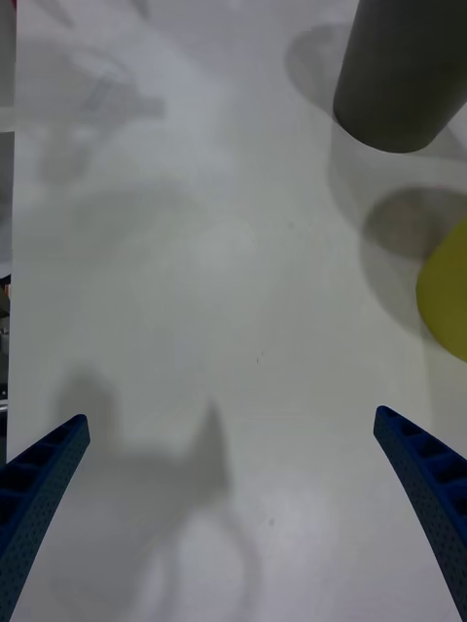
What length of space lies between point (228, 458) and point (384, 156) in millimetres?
432

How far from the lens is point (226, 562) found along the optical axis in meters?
0.312

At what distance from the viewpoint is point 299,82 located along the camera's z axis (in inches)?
21.63

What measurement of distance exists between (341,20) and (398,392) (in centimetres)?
60.4

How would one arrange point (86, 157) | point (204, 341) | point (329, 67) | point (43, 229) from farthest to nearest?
1. point (329, 67)
2. point (86, 157)
3. point (43, 229)
4. point (204, 341)

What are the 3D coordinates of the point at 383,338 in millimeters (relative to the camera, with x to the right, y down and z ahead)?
(163, 26, 404)

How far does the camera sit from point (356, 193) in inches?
18.82

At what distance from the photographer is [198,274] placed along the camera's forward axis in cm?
41.3

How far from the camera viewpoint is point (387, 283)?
0.431m

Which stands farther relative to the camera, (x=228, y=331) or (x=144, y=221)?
(x=144, y=221)

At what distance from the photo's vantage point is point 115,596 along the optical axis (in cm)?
29.3

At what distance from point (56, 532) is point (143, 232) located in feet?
0.973

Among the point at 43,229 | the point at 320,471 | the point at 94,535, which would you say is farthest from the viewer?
the point at 43,229

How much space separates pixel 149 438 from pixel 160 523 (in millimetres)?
69

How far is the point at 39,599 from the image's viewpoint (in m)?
0.286

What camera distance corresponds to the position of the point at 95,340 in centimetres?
37.1

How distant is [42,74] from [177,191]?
26.3 centimetres

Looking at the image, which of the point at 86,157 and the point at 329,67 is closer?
the point at 86,157

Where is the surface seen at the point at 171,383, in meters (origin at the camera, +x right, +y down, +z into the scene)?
(-0.055, 0.066, 0.364)

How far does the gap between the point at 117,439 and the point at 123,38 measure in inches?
22.13

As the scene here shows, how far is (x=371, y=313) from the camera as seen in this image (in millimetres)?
414

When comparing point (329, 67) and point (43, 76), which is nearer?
point (43, 76)

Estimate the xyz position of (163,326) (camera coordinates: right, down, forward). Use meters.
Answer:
(-0.066, 0.012, 0.387)
